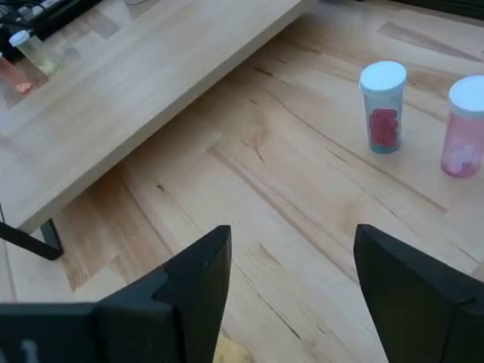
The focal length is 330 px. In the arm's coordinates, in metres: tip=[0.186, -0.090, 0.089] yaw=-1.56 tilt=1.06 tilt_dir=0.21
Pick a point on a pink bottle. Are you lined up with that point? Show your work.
Pink bottle: pixel (471, 123)
Going straight down, the gripper lands at: (343, 322)
Gap right in the picture ≈ 0.087 m
Gap up in the picture ≈ 0.079 m
Picture right, in the arm's axes = (cos(yaw), sin(yaw)) = (cos(-1.56), sin(-1.56)) = (0.011, -1.000)
Picture up, in the arm's axes = (-sin(yaw), cos(yaw)) = (1.000, 0.011)
Move = gap right × picture right + gap up × picture up = 0.087 × (0.011, -1.000) + 0.079 × (1.000, 0.011) = (0.080, -0.086) m
New position = tip + move = (0.186, -0.090) + (0.080, -0.086) = (0.266, -0.176) m
Length of the move = √(0.080² + (-0.086)²) = 0.117 m
Lined up (within 0.02 m)? 0.117 ≥ 0.02, so no
